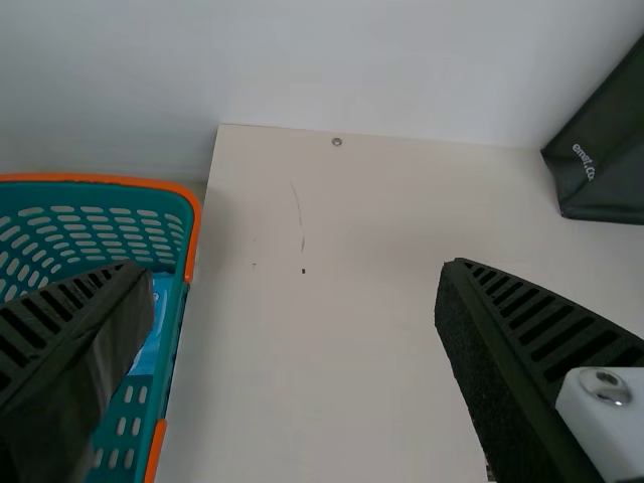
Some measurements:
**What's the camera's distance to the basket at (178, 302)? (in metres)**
0.38 m.

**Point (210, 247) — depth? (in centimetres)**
47 cm.

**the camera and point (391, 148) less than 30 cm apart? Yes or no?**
No.

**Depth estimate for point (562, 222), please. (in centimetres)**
53 cm.

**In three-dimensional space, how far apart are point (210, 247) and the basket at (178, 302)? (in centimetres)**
10 cm.

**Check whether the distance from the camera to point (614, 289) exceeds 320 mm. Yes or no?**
Yes.

